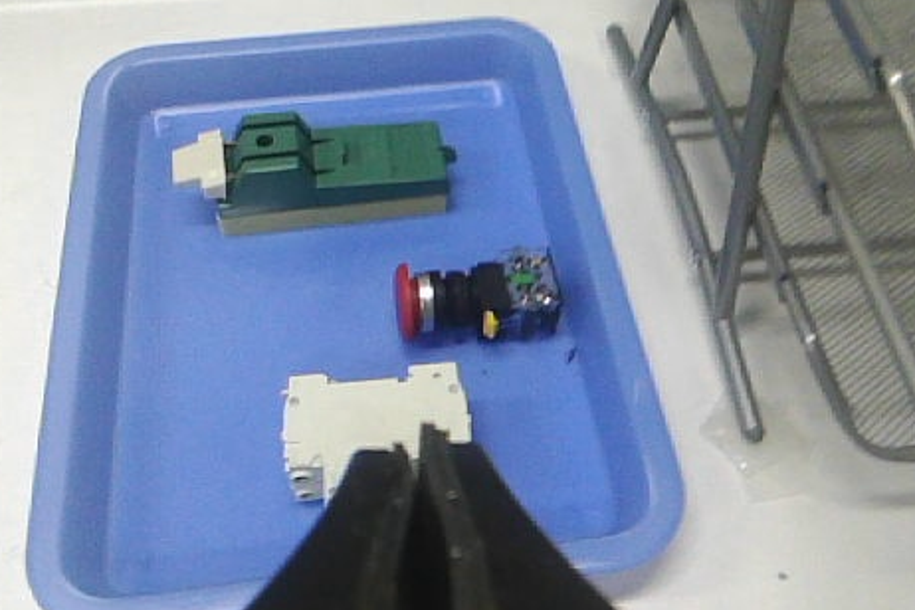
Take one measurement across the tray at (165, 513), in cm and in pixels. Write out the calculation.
Actual span: about 25.9 cm
Edges: (52, 350), (620, 279)
Apparent span = sqrt((620 - 52)^2 + (350 - 279)^2) = 572 px
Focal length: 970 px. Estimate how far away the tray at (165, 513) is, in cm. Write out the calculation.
Distance = focal length * actual span / apparent span = 970 * 25.9 / 572 = 43.9 cm
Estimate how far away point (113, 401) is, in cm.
44.6
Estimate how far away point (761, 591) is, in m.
0.393
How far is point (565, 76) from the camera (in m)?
0.573
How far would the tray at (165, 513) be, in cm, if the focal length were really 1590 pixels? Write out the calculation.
Distance = focal length * actual span / apparent span = 1590 * 25.9 / 572 = 72.0 cm
